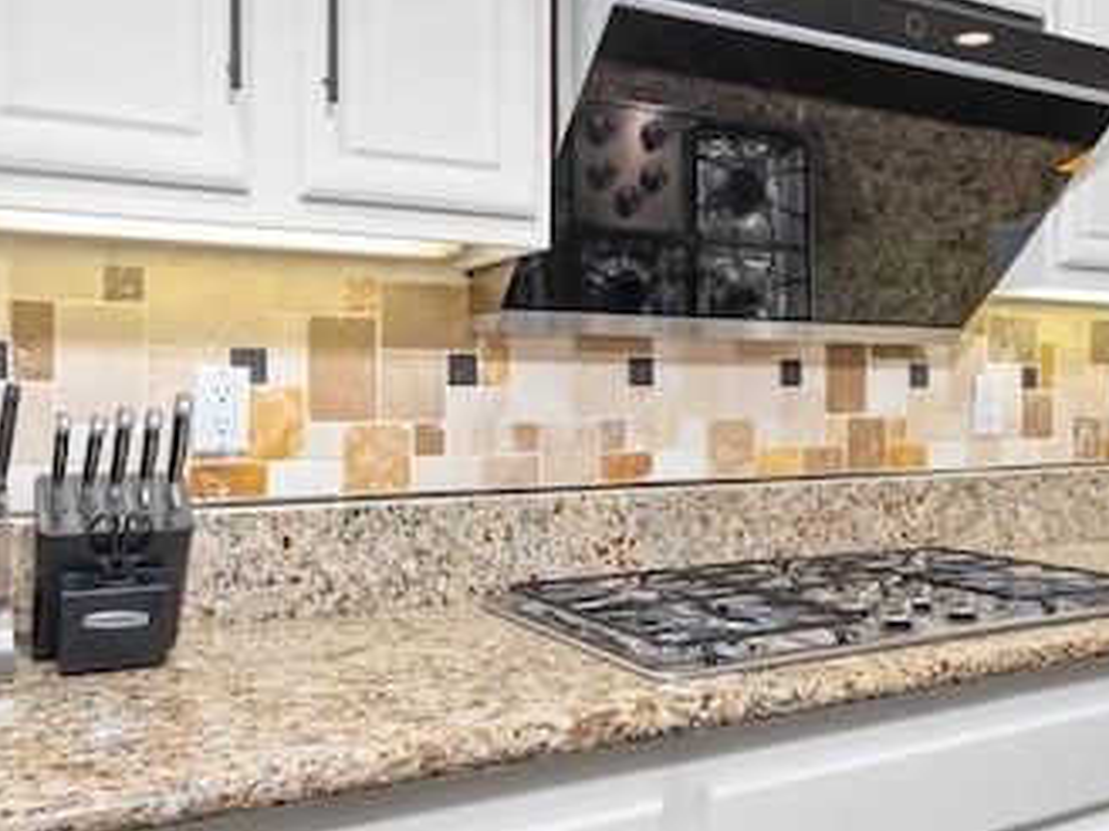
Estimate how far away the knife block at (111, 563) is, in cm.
127.1
